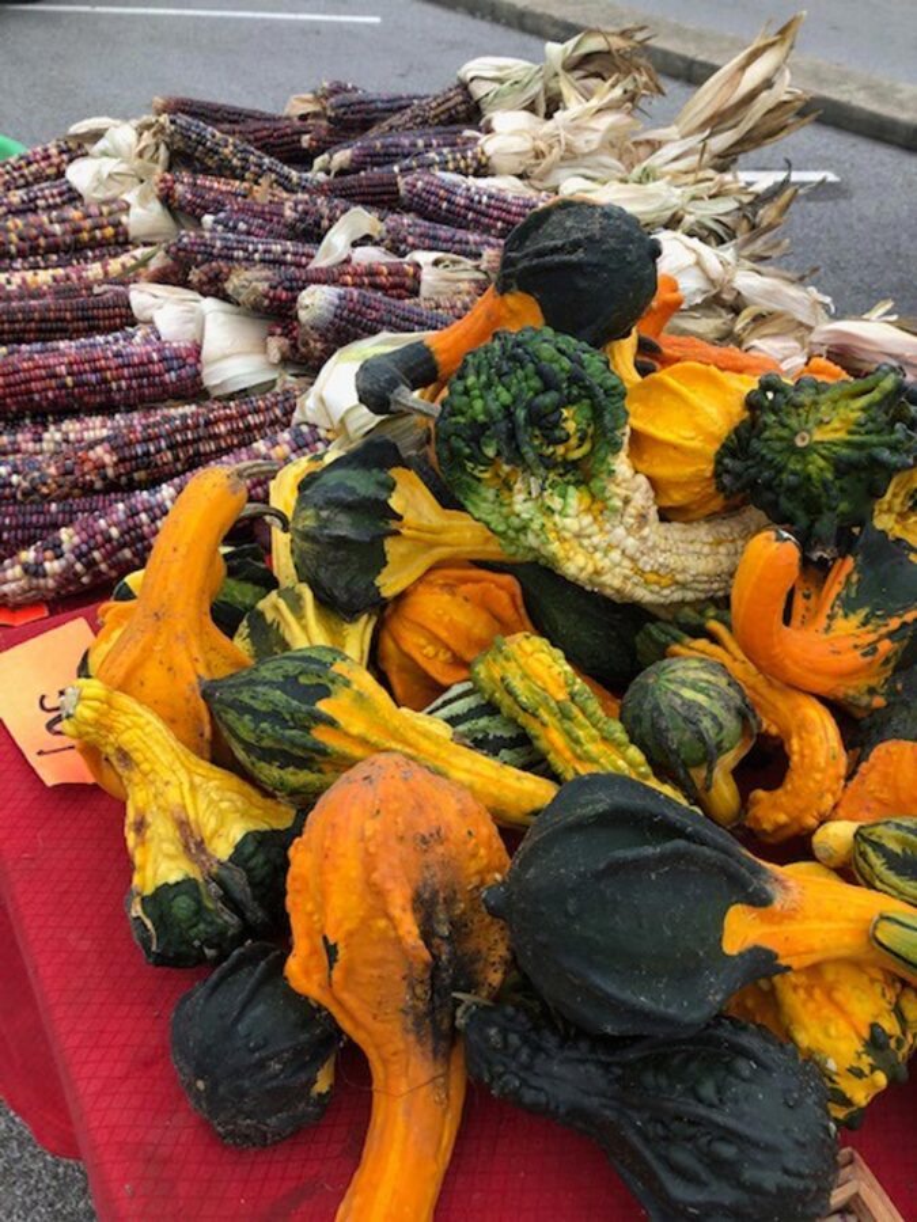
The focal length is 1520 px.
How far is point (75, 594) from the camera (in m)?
0.942
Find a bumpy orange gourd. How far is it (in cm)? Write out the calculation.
Position in the image: (174, 619)
Edges: (122, 796), (215, 467)
Size in the image = √((215 - 122)² + (796 - 467)²) = 342 px
True size ≈ 15.0 cm
Distance = focal length × true size / size in the image = 1520 × 15.0 / 342 = 66.7 cm
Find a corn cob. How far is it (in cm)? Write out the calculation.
Position in the image: (156, 448)
Edges: (10, 489), (295, 405)
Size in the image = √((295 - 10)² + (489 - 405)²) = 297 px
True size ≈ 19.1 cm
Distance = focal length × true size / size in the image = 1520 × 19.1 / 297 = 97.8 cm
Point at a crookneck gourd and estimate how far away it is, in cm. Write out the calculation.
Position in the image: (347, 729)
Edges: (203, 689), (553, 794)
Size in the image = √((553 - 203)² + (794 - 689)²) = 365 px
True size ≈ 14.6 cm
Distance = focal length × true size / size in the image = 1520 × 14.6 / 365 = 60.8 cm
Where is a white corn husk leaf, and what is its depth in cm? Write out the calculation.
Position in the image: (341, 387)
Edges: (317, 425), (391, 331)
Size in the image = √((391 - 317)² + (425 - 331)²) = 120 px
True size ≈ 6.8 cm
Distance = focal length × true size / size in the image = 1520 × 6.8 / 120 = 86.1 cm
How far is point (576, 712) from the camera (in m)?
0.613
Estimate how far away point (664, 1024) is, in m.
0.513
